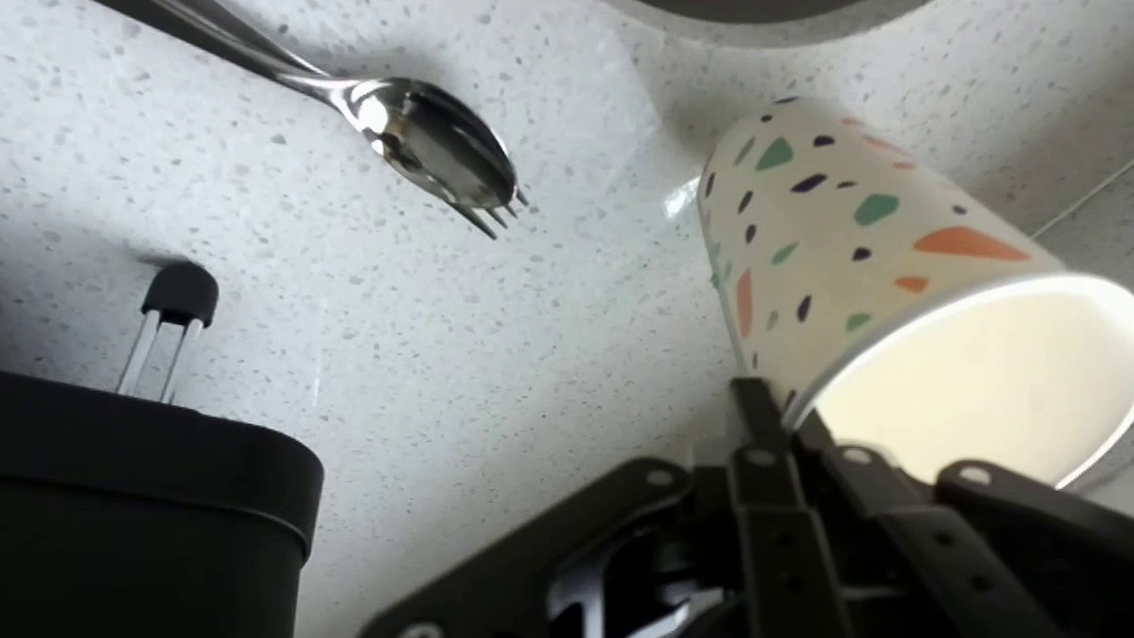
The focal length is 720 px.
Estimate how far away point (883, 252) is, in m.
0.15
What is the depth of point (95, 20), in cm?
18.5
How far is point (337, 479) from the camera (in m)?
0.36
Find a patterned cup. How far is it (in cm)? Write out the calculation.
Position in the image: (961, 351)
Edges: (699, 196), (1104, 451)
Apparent span = sqrt((1104 - 699)^2 + (451 - 196)^2) = 479 px
True span: about 12.6 cm
Depth = focal length * true span / apparent span = 720 * 12.6 / 479 = 18.9 cm
